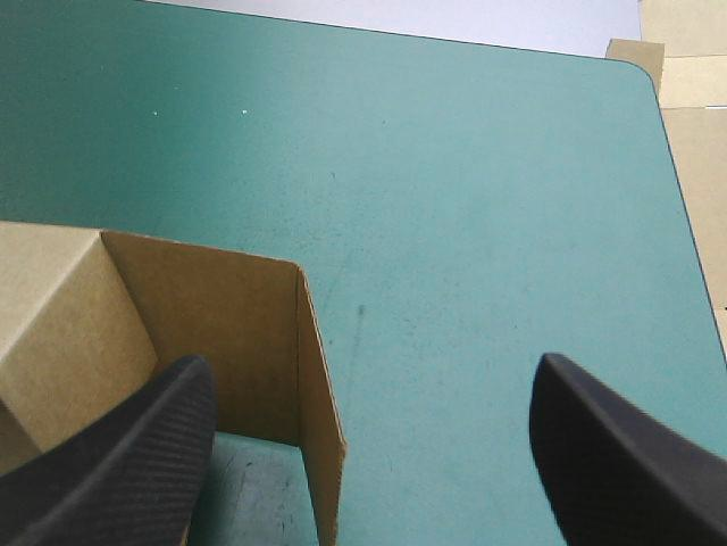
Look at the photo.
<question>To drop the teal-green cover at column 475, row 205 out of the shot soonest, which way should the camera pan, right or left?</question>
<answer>left</answer>
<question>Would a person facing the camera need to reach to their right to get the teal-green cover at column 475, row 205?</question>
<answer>no</answer>
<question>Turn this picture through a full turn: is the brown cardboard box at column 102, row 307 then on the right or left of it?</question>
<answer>left</answer>
